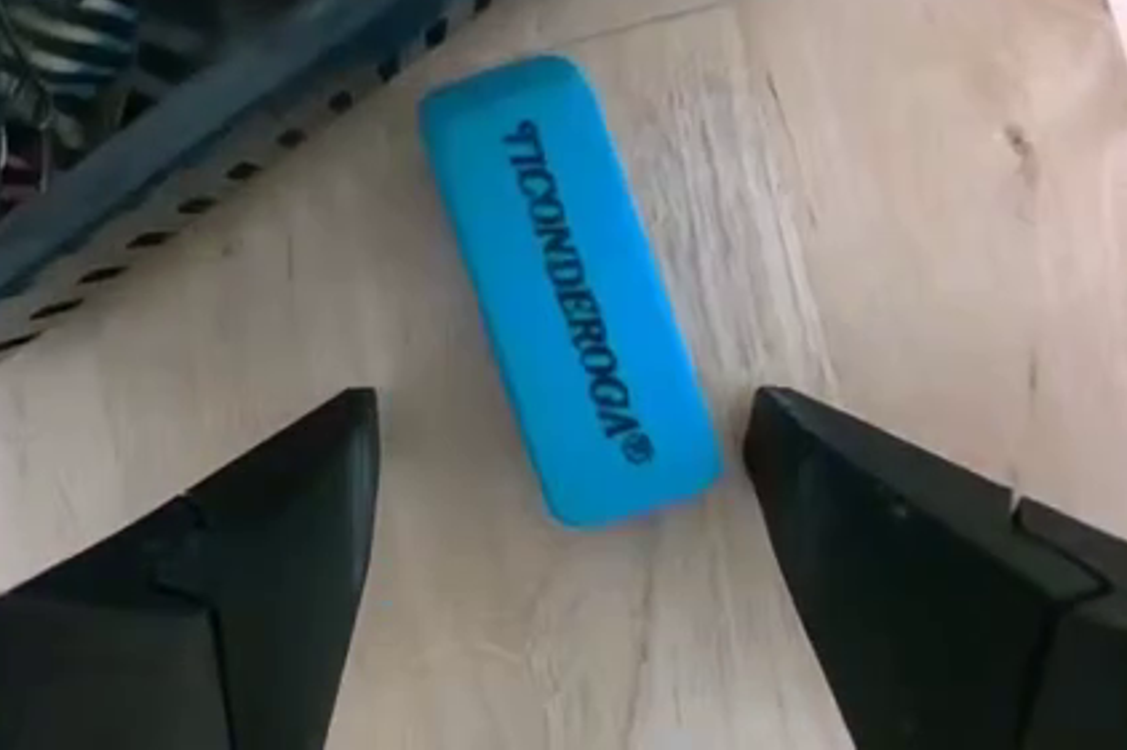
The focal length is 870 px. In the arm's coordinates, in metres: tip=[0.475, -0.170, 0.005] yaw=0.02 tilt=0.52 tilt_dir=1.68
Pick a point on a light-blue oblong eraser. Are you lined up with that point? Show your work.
Light-blue oblong eraser: at (575, 356)
Where the gripper would land: (572, 420)
Gap right in the picture ≈ 0.000 m
Gap up in the picture ≈ 0.008 m
Picture right, in the arm's axes = (cos(yaw), sin(yaw)) = (cos(0.02), sin(0.02)) = (1.000, 0.020)
Picture up, in the arm's axes = (-sin(yaw), cos(yaw)) = (-0.020, 1.000)
Move = gap right × picture right + gap up × picture up = 0.000 × (1.000, 0.020) + 0.008 × (-0.020, 1.000) = (0.000, 0.008) m
Target = tip + move = (0.475, -0.170) + (0.000, 0.008) = (0.475, -0.162) m
Distance to move = √(0.000² + 0.008²) = 0.008 m
Lined up (within 0.02 m)? 0.008 < 0.02, so yes
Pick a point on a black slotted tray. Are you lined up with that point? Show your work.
Black slotted tray: at (292, 30)
Where the gripper would land: (572, 420)
Gap right in the picture ≈ -0.021 m
Gap up in the picture ≈ 0.028 m
Picture right, in the arm's axes = (cos(yaw), sin(yaw)) = (cos(0.02), sin(0.02)) = (1.000, 0.020)
Picture up, in the arm's axes = (-sin(yaw), cos(yaw)) = (-0.020, 1.000)
Move = gap right × picture right + gap up × picture up = -0.021 × (1.000, 0.020) + 0.028 × (-0.020, 1.000) = (-0.022, 0.028) m
Target = tip + move = (0.475, -0.170) + (-0.022, 0.028) = (0.453, -0.142) m
Distance to move = √((-0.022)² + 0.028²) = 0.036 m
Lined up (within 0.02 m)? 0.036 ≥ 0.02, so no
